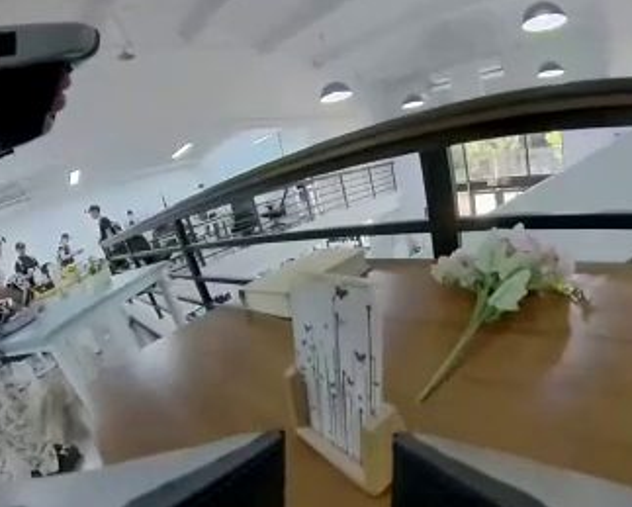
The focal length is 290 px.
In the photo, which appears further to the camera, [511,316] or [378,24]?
[378,24]

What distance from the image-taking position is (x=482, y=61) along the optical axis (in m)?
4.572

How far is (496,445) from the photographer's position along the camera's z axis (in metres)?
0.158

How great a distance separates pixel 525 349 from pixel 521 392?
0.062 m

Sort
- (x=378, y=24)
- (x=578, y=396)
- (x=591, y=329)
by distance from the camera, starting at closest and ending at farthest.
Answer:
(x=578, y=396) → (x=591, y=329) → (x=378, y=24)

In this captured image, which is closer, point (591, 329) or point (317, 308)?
point (317, 308)

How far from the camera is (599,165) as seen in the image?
1222 mm

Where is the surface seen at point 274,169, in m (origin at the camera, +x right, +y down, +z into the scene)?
(-0.120, -0.243, 0.848)

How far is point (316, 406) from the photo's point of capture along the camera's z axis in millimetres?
211

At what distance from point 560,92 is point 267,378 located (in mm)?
604

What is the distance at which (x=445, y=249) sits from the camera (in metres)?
0.594

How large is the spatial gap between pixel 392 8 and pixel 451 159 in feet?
16.567

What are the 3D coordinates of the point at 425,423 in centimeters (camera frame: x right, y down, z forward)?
(8.5, 13.3, 20.0)

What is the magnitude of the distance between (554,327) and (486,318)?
76mm

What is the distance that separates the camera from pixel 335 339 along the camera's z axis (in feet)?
0.607

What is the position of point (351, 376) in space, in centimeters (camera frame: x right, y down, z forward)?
(2.2, 7.8, 17.6)

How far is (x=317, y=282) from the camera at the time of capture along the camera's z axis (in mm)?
193

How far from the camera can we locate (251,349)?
41.5 cm

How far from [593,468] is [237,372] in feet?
1.227

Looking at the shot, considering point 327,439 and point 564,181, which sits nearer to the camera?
point 327,439

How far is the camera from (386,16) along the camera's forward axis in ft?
13.428

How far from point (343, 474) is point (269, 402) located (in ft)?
0.417

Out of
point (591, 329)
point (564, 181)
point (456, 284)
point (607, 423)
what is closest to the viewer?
point (607, 423)
